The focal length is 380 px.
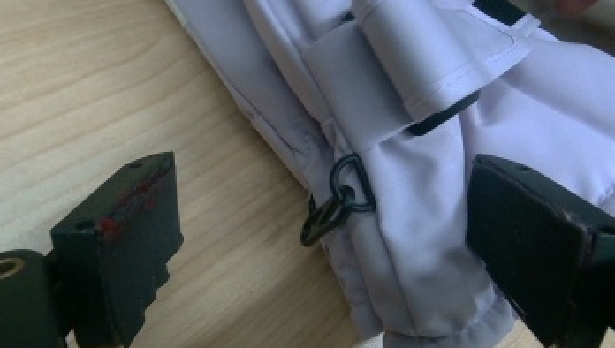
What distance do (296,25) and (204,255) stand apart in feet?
0.223

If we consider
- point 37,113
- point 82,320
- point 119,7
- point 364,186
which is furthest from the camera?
point 119,7

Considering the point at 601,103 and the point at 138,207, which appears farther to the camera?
the point at 601,103

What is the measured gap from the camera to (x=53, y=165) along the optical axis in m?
0.107

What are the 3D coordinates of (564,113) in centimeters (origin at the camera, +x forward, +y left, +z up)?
(11.8, -7.7, 1.8)

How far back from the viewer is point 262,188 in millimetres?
124

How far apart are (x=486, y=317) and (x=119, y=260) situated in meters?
0.083

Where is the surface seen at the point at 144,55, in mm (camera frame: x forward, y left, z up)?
(129, 57, 41)

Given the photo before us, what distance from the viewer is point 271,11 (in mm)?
90

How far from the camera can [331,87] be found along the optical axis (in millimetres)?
84

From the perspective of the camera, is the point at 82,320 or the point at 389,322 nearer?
the point at 82,320

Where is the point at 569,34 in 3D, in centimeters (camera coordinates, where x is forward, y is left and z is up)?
(19.3, -12.9, 6.9)

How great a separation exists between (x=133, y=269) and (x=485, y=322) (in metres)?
0.080

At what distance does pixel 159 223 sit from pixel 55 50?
82 millimetres

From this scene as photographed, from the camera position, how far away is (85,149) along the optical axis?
112mm

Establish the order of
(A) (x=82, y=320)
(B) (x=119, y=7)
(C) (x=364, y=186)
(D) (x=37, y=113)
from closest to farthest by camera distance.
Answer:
(A) (x=82, y=320), (C) (x=364, y=186), (D) (x=37, y=113), (B) (x=119, y=7)

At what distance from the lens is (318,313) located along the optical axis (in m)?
0.114

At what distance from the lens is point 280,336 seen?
0.357ft

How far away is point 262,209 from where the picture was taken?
121 millimetres

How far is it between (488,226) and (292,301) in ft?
0.188

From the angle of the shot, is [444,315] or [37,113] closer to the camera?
[444,315]

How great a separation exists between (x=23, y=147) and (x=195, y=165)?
0.049 meters

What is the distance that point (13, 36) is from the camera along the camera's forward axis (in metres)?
0.118
